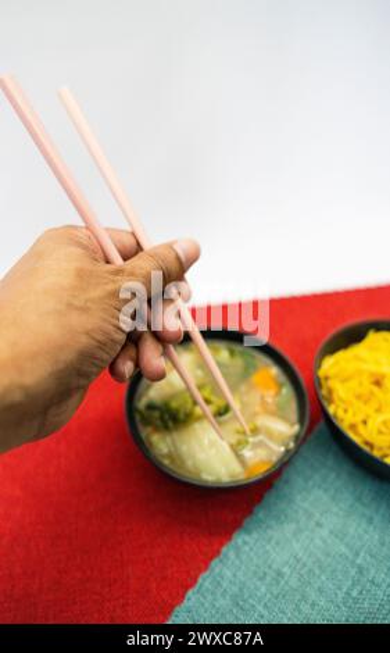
**I'd like the distance from the camera to point (x=182, y=530). Report lengths in centimetres. Tell me briefly.**
Maybe 51.5 cm.

**what depth is the bowl of soup at (x=196, y=435) at
Report lengths in centimetres. Tell me briefly.**
About 53.1 cm from the camera.

**does the pink chopstick at (x=143, y=238) exceed 20 cm in distance from the camera
Return a boolean.**
True

**Seen from the camera, which is farther off, point (x=18, y=480) or point (x=265, y=310)? Answer in a sentence.**
It's point (x=265, y=310).

**Along the viewing direction, how far away is point (x=361, y=353) in centimetres? Tell me briefly.**
Maybe 55.5 cm.

